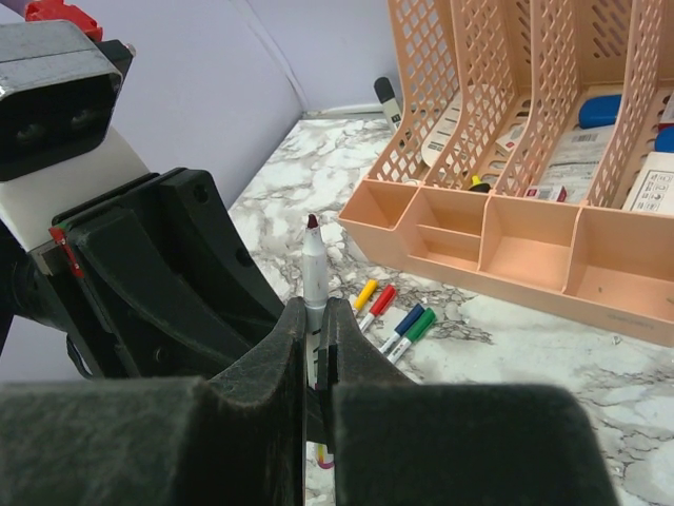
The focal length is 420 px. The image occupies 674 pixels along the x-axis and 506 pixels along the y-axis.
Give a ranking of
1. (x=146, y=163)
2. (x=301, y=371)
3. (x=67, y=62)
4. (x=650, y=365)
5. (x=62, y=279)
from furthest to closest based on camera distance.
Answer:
1. (x=146, y=163)
2. (x=650, y=365)
3. (x=62, y=279)
4. (x=67, y=62)
5. (x=301, y=371)

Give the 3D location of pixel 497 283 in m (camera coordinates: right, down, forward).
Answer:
(0.154, 0.027, 0.400)

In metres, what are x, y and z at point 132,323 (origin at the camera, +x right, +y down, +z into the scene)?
(-0.077, 0.025, 0.154)

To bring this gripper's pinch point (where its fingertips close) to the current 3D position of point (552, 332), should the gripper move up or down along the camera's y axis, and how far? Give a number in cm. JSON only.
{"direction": "down", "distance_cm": 5.4}

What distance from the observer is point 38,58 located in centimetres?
11.8

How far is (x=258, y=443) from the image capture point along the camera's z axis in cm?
5.1

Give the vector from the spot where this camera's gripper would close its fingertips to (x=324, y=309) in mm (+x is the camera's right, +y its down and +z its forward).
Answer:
(2, -1, -19)

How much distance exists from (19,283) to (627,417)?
0.411 m

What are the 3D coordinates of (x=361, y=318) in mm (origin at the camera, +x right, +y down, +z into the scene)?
(27, 76, 494)

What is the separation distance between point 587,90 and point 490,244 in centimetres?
27.3

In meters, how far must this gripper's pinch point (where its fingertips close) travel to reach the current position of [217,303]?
0.057

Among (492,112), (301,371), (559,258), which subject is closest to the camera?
(301,371)

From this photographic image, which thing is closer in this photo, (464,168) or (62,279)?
(62,279)

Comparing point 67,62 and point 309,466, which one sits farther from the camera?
point 67,62

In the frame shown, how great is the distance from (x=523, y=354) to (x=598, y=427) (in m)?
0.081

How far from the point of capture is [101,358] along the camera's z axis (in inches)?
6.32

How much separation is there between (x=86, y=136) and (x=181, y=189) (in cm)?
3.7

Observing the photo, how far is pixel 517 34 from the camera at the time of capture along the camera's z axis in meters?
0.513

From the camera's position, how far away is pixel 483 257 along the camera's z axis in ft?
1.346

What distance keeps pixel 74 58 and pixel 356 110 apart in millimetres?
703

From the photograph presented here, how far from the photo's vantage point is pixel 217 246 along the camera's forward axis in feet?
0.568

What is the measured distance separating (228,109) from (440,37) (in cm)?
41.2

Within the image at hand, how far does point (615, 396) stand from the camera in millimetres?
330

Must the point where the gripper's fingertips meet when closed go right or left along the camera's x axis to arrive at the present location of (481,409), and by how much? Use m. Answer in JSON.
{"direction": "right", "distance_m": 0.018}

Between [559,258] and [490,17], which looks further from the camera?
[490,17]

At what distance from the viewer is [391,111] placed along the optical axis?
2.126ft

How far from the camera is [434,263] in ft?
1.448
